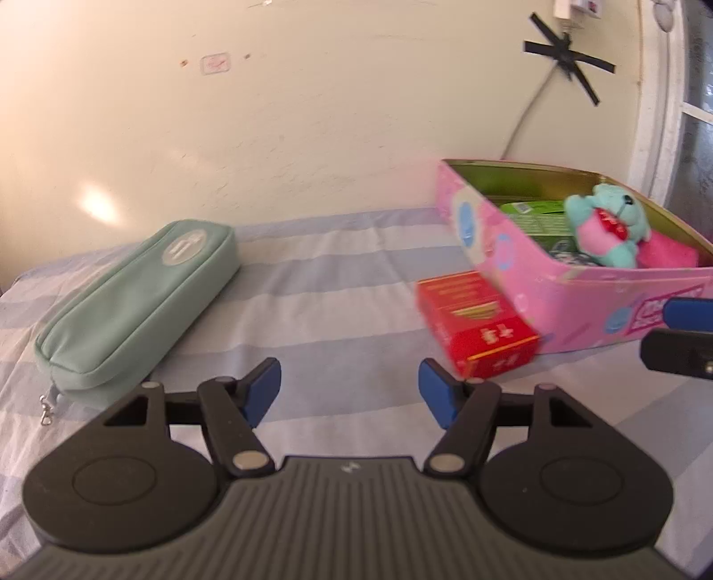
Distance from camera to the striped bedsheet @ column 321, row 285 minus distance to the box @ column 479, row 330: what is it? by 8.3 cm
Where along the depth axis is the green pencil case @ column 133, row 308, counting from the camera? Close to 18.5 cm.
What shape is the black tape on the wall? The black tape forms a cross shape, like an X.
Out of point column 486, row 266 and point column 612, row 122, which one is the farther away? Point column 612, row 122 lies farther out.
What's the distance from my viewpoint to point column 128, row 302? 18.9 cm.
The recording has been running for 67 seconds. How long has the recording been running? It has been running for 67 seconds.
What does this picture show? A black gripper with blue-tipped fingers is in front of a striped sheet holding a mint green zipped pouch, a red box and a pink open box with a soft toy and other items inside.
